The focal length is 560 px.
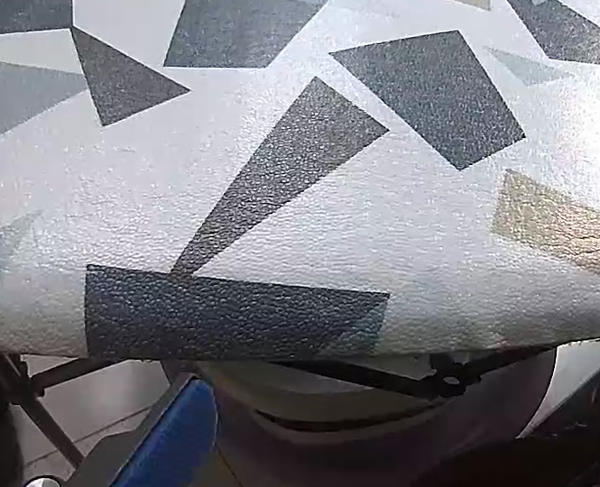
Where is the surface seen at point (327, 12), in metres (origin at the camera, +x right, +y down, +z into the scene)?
(0.015, -0.171, 0.390)

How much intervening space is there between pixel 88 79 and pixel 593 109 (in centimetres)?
32.3

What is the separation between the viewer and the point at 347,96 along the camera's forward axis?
1.016 ft

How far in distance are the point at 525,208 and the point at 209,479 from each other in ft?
1.80

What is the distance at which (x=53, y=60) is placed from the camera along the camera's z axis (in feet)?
1.06

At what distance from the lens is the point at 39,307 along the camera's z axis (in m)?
0.20

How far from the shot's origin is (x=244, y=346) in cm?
20.7

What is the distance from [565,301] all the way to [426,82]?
0.17 metres

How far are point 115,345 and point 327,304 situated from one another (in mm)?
85

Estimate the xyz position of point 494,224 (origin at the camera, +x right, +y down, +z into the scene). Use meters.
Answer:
(0.089, -0.009, 0.245)

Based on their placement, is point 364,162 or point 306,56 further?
point 306,56

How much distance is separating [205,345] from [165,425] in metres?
0.11

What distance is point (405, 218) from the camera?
9.61 inches

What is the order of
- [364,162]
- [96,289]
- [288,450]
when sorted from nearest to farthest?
[96,289] → [364,162] → [288,450]

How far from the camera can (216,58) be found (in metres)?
0.33

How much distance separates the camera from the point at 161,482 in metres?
0.10

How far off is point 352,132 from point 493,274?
0.357ft

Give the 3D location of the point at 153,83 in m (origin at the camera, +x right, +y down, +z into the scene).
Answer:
(-0.089, -0.090, 0.309)

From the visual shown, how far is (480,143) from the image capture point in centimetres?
28.7

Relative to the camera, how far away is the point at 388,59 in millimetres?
343

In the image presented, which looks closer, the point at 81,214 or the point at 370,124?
the point at 81,214

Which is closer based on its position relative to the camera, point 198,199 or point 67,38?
point 198,199

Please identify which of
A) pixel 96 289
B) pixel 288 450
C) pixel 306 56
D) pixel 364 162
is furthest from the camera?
pixel 288 450
